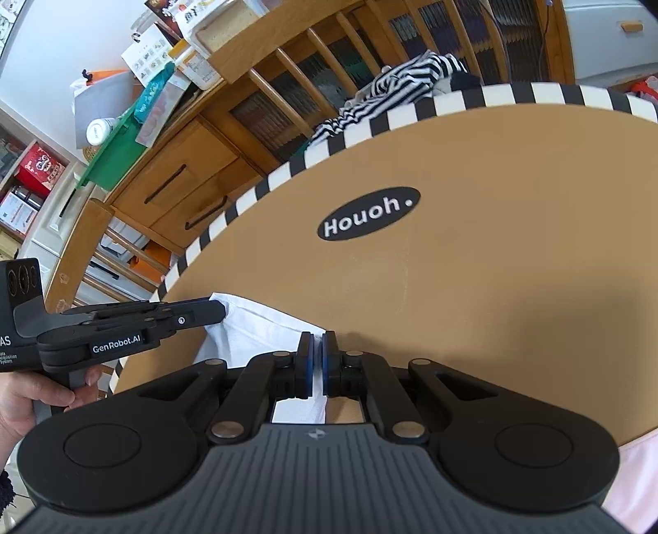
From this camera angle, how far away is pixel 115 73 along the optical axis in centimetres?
58.9

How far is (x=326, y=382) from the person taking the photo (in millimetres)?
100

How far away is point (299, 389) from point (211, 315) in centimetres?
13.7

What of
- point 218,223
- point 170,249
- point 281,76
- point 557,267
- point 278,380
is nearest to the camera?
point 278,380

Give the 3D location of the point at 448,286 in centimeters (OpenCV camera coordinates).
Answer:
(6.3, 0.6, 14.5)

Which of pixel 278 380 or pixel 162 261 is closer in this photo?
pixel 278 380

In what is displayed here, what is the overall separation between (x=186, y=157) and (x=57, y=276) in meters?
0.375

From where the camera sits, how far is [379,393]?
0.237 feet

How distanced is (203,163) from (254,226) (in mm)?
460

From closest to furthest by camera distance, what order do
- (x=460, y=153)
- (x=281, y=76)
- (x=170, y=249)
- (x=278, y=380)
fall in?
(x=278, y=380) < (x=460, y=153) < (x=281, y=76) < (x=170, y=249)

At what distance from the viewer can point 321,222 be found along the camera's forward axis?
0.720 ft

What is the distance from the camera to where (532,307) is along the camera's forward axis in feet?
0.376

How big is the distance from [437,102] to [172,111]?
56.4 cm

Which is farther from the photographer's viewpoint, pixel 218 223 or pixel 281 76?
pixel 281 76

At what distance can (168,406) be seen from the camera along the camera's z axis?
60 millimetres

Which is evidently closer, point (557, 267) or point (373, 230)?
point (557, 267)

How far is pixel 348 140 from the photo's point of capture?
0.812 feet

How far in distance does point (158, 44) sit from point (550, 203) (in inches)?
31.07

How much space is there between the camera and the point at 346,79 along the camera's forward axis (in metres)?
0.437

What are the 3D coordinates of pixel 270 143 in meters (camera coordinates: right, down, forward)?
(-0.117, -0.299, 0.657)

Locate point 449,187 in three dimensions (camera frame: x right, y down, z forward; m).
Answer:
(0.077, -0.052, 0.169)

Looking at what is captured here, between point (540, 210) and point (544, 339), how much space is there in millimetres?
69

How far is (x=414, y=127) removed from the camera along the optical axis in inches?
8.22
